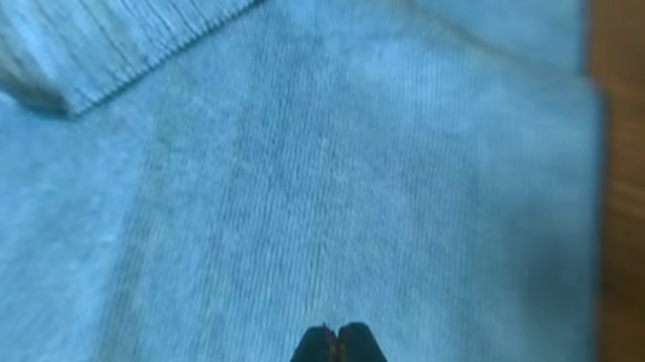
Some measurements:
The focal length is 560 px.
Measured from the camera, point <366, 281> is 19.7 cm away.
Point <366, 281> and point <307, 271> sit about 2.1 cm from each other.
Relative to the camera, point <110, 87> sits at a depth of 22.7 cm.
